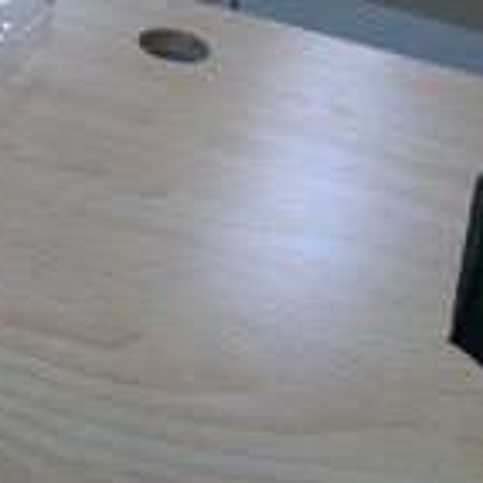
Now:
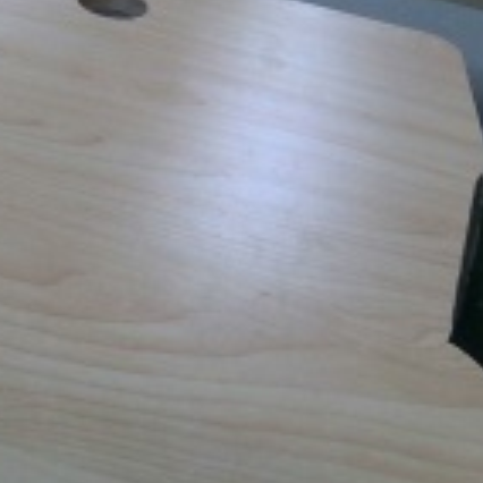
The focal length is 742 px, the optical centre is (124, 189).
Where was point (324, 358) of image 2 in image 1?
[403, 438]
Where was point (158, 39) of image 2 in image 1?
[220, 84]
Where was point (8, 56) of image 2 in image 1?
[69, 100]
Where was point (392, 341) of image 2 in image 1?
[476, 421]
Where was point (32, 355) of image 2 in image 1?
[96, 426]
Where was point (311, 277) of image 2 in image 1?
[386, 346]
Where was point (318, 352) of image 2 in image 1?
[396, 430]
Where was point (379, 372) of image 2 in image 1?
[462, 456]
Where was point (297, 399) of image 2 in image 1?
out of view
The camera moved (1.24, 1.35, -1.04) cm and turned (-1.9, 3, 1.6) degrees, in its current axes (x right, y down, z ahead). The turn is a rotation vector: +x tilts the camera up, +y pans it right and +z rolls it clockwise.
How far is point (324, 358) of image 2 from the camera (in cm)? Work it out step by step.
In image 1: (403, 438)
Lens distortion: small
Without the rotation = (403, 438) rotated by (1.9, -3, -1.6) degrees = (363, 400)
Shift in y = 400 - 358 = 42 px
Pixels from centre = 400 - 189 = 211 px
Depth = (focal length * move down - pixels from centre * move ahead) / shift = (742 * 1.35 - 211 * (-1.04)) / 42 = (1001.7 - (-219.44)) / 42 = 1221.14 / 42 = 29.1 cm
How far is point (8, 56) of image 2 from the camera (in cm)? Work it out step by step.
In image 1: (69, 100)
Lens distortion: small
Without the rotation = (69, 100) rotated by (1.9, -3, -1.6) degrees = (27, 77)
Shift in y = 77 - 56 = 21 px
Pixels from centre = 77 - 189 = -112 px
Depth = (focal length * move down - pixels from centre * move ahead) / shift = (742 * 1.35 - (-112) * (-1.04)) / 21 = (1001.7 - 116.48) / 21 = 885.22 / 21 = 42.2 cm
